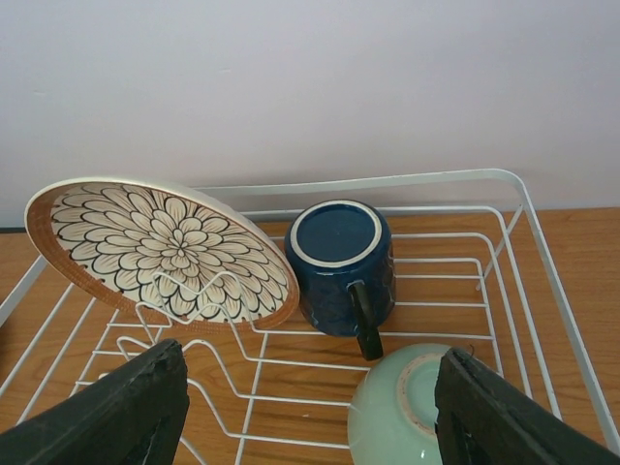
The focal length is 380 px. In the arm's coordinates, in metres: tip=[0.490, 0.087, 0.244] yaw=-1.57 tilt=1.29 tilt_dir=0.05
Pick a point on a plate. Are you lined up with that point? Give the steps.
Plate: at (110, 232)
Going straight down, the gripper lands: below the picture
Error right in the picture: about -0.183 m
Error up in the picture: about 0.170 m
Picture right, in the arm's axes = (cos(yaw), sin(yaw)) = (cos(-1.57), sin(-1.57)) = (0.001, -1.000)
Picture up, in the arm's axes = (-sin(yaw), cos(yaw)) = (1.000, 0.001)
Move = error right * picture right + error up * picture up = -0.183 * (0.001, -1.000) + 0.170 * (1.000, 0.001) = (0.170, 0.183) m
New position = tip + move = (0.490, 0.087) + (0.170, 0.183) = (0.660, 0.270) m
Length of the move = sqrt(0.170^2 + 0.183^2) = 0.250 m
Lined up (within 0.02 m)? 0.250 >= 0.02, so no
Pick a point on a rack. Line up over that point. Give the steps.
Rack: at (498, 271)
Going straight down, the gripper lands: below the picture
Error right in the picture: about 0.133 m
Error up in the picture: about 0.172 m
Picture right, in the arm's axes = (cos(yaw), sin(yaw)) = (cos(-1.57), sin(-1.57)) = (0.001, -1.000)
Picture up, in the arm's axes = (-sin(yaw), cos(yaw)) = (1.000, 0.001)
Move = error right * picture right + error up * picture up = 0.133 * (0.001, -1.000) + 0.172 * (1.000, 0.001) = (0.172, -0.133) m
New position = tip + move = (0.490, 0.087) + (0.172, -0.133) = (0.662, -0.046) m
Length of the move = sqrt(0.172^2 + (-0.133)^2) = 0.217 m
Lined up before the move (within 0.02 m)? 0.217 >= 0.02, so no
